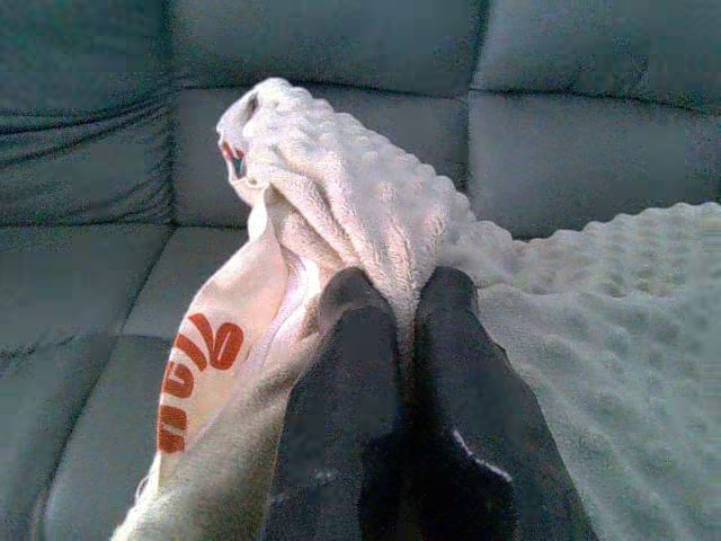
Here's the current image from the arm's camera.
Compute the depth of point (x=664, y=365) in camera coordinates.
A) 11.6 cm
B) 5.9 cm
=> A) 11.6 cm
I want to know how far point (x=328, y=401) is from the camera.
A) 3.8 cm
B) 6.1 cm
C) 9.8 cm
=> B) 6.1 cm
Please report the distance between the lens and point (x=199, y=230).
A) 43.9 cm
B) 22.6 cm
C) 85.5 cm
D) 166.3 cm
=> C) 85.5 cm
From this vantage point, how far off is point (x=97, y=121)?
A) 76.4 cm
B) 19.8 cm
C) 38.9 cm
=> A) 76.4 cm
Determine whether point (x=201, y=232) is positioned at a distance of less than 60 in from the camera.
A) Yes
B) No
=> A) Yes
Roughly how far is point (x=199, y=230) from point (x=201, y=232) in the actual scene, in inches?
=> 0.4 in
